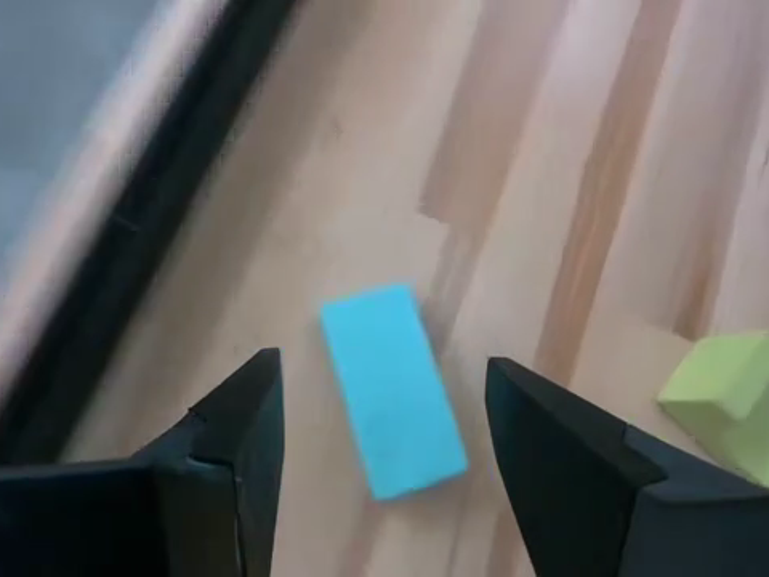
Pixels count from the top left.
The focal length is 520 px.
Starting at the middle of the photo, does the path to the lime green block at pixel (723,399) head towards or away from the left border?
away from
Using only one horizontal arrow key, which one, left or right, walks a crosshair from the cyan block at pixel (402,422) onto the lime green block at pixel (723,399)?
right
